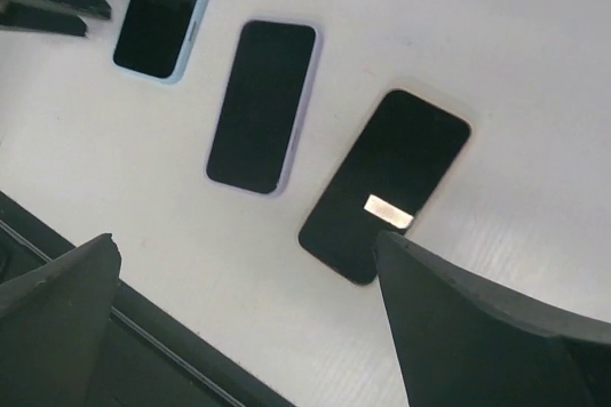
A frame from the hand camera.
Query: left or right for the phone near (x=411, y=142)
A) right
B) left
Result: A
Query: Would the gripper still be short of the phone near (x=411, y=142) after advancing 70 mm in the direction it points?
A) No
B) Yes
Result: B
